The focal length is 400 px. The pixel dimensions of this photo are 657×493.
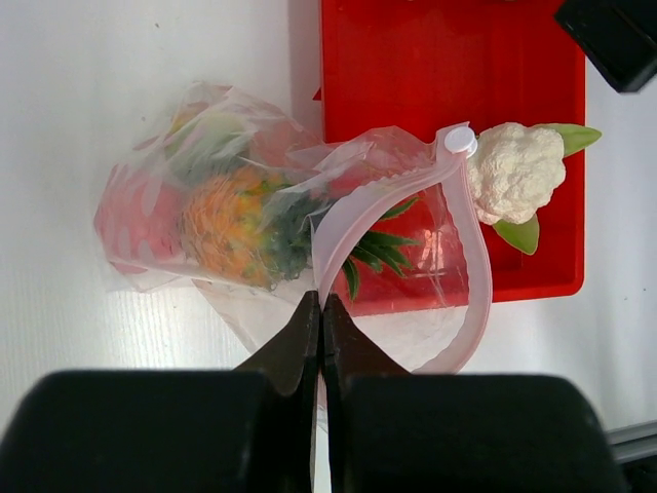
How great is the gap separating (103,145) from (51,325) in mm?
179

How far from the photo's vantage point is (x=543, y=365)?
528 mm

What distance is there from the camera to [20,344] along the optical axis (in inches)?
14.65

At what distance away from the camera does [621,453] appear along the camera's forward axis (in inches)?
22.31

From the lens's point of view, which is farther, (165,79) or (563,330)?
(563,330)

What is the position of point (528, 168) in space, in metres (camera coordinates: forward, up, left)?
(0.406, 0.083, -0.202)

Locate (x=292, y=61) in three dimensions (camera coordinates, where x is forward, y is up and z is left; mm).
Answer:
(425, 202, 41)

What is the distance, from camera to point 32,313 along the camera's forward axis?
374 millimetres

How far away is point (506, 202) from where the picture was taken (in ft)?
1.39

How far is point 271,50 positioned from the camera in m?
0.42

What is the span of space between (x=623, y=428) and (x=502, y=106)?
490 mm

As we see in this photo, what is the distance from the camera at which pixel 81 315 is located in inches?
15.13

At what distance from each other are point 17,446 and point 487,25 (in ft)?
1.89

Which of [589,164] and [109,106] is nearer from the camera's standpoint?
[109,106]

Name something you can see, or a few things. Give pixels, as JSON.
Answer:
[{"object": "red fruit", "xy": [128, 216]}, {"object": "white slider", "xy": [458, 139]}, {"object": "pink zipper", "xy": [477, 272]}, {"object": "orange pineapple", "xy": [231, 216]}]

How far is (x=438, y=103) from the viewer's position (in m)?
0.47

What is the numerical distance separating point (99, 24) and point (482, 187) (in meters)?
0.42

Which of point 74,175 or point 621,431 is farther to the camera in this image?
point 621,431
